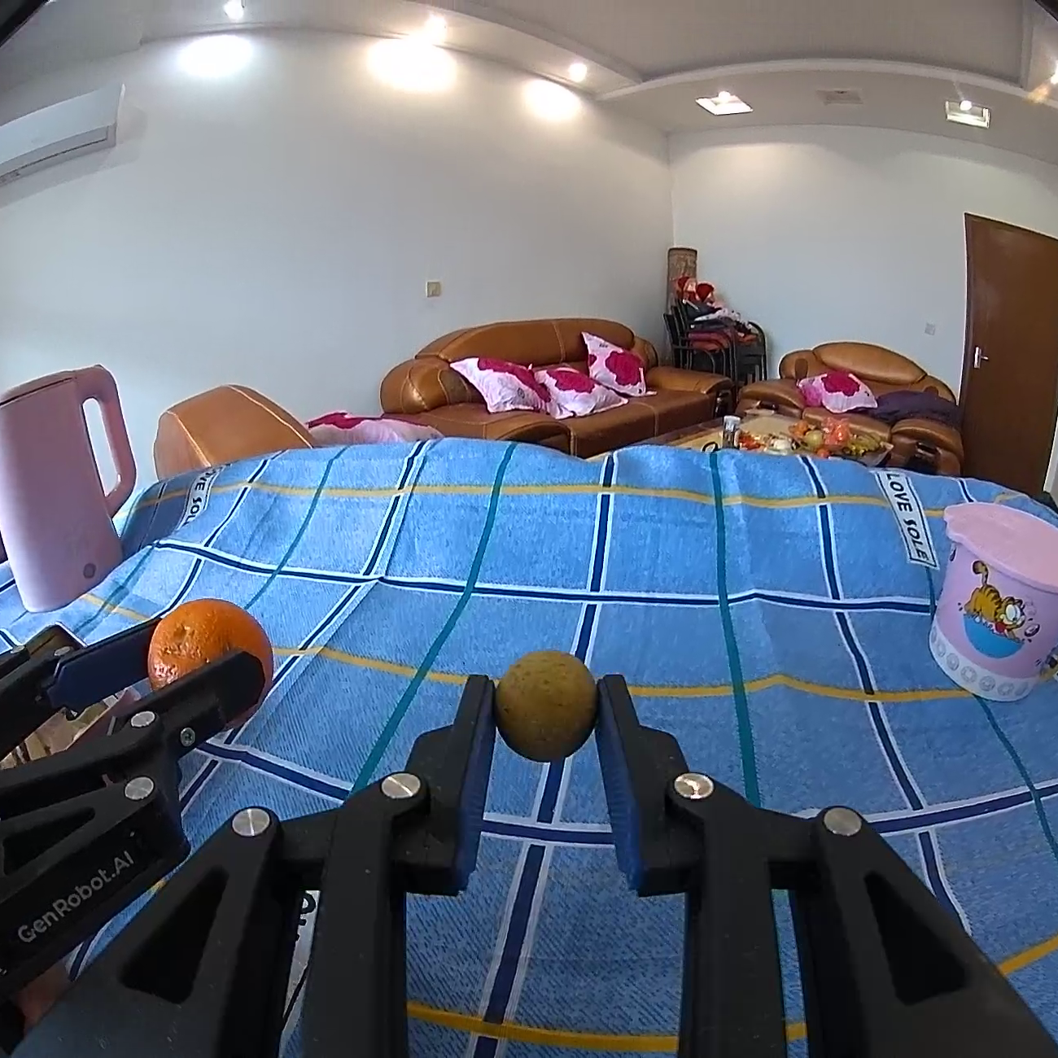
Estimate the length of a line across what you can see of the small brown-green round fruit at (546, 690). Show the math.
Actual size: about 2.6 cm
Opposite edges: (546, 650), (546, 761)
Size in the image = 761 - 650 = 111 px
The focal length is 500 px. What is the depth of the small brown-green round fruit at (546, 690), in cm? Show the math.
Depth = focal length * actual size / size in the image = 500 * 2.6 / 111 = 11.7 cm
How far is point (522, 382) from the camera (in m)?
2.193
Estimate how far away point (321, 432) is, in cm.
134.2
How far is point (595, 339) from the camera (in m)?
2.912
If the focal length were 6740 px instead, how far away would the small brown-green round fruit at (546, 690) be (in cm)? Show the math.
Depth = focal length * actual size / size in the image = 6740 * 2.6 / 111 = 157.9 cm
